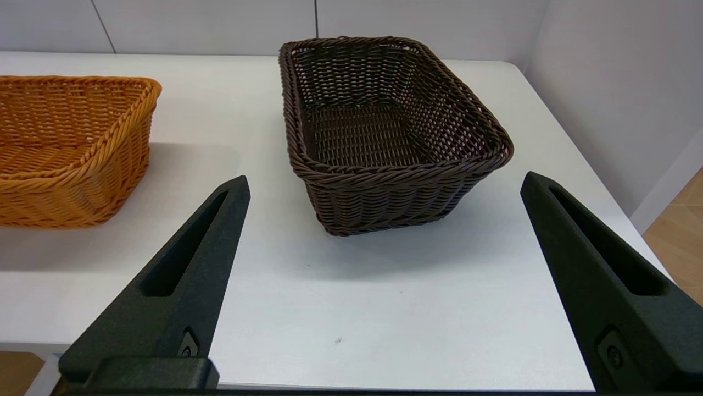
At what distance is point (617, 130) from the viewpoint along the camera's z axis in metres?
0.49

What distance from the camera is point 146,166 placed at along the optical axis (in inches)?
17.61

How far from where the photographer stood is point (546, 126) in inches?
22.05

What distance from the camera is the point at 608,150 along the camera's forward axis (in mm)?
504

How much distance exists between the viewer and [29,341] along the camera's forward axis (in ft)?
0.94

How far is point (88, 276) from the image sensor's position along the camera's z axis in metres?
0.33

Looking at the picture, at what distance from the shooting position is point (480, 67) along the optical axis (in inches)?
28.55

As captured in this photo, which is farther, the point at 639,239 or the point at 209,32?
the point at 209,32

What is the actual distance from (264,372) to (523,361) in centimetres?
20.4

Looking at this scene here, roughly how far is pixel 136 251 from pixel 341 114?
13.21 inches

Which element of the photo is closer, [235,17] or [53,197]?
[53,197]

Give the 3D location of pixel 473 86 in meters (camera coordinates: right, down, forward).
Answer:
(0.227, -0.213, 0.661)

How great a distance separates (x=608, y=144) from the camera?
0.50m

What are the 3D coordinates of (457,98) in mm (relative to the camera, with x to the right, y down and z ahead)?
(124, -119, 415)

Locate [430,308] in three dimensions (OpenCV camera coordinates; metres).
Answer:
(0.070, 0.097, 0.316)

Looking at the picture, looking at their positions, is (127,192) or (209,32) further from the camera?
(209,32)

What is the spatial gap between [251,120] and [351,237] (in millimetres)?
286

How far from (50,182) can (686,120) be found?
0.64 metres

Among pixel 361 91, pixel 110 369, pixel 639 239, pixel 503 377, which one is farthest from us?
pixel 361 91

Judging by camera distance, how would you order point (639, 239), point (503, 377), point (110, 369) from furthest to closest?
point (639, 239) → point (503, 377) → point (110, 369)

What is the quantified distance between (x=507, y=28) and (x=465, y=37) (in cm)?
8.2

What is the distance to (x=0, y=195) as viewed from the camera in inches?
12.44

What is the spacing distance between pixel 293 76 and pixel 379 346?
12.74 inches
